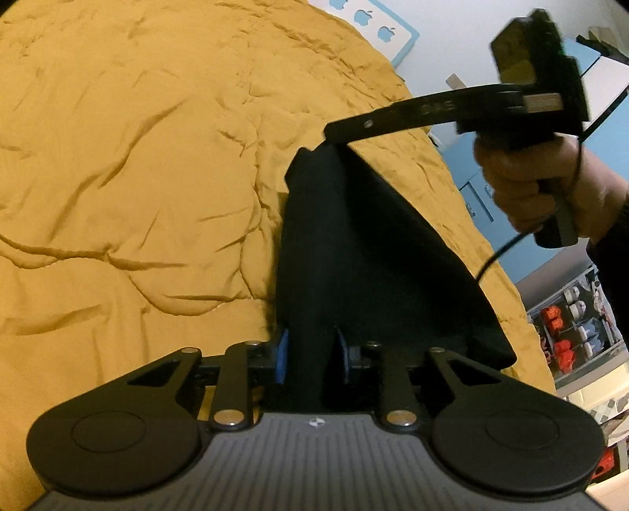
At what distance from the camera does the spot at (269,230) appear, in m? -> 0.220 meters
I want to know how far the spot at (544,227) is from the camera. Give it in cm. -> 19.3 centimeters
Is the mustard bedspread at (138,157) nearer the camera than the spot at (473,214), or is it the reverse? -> the mustard bedspread at (138,157)
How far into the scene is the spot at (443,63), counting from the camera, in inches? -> 55.1 inches
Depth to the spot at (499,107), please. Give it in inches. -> 5.6 inches
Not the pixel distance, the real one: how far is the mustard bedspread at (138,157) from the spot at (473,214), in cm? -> 178.8 centimeters
